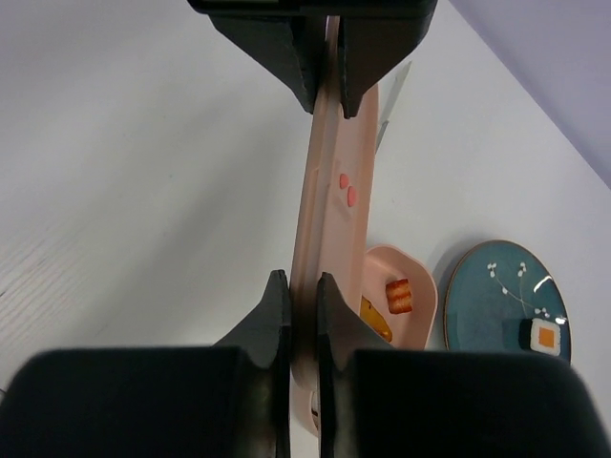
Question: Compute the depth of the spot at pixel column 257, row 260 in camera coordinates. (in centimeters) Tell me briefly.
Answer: Estimated at 35.4 cm.

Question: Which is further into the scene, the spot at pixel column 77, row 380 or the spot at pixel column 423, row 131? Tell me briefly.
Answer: The spot at pixel column 423, row 131, I'd say.

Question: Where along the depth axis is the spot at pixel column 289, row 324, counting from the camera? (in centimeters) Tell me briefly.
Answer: About 9.6 cm.

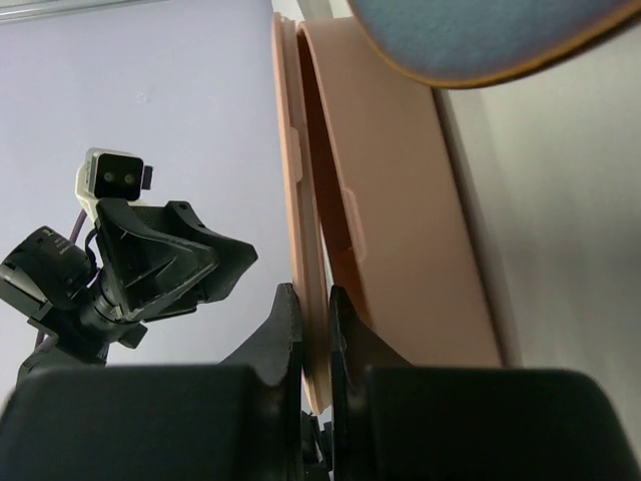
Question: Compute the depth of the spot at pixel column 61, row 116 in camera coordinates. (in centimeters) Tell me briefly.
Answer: Estimated at 72.6 cm.

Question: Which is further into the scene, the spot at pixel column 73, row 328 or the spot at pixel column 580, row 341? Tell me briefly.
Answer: The spot at pixel column 73, row 328, I'd say.

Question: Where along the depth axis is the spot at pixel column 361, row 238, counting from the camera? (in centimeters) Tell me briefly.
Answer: About 13.6 cm.

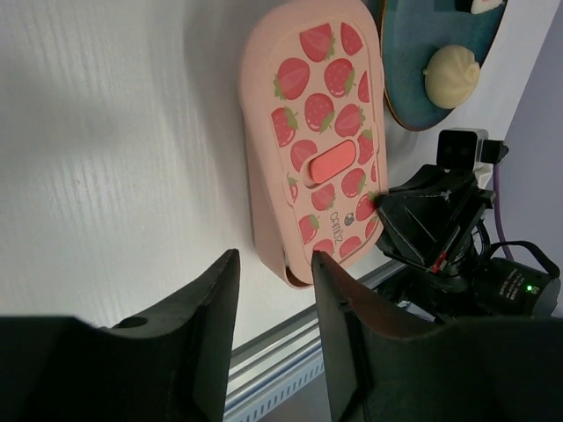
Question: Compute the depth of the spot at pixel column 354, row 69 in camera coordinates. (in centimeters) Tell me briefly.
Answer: Estimated at 20.7 cm.

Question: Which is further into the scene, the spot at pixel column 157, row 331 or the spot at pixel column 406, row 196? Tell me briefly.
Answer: The spot at pixel column 406, row 196, I'd say.

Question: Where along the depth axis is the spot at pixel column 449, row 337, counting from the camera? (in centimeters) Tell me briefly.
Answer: About 3.8 cm.

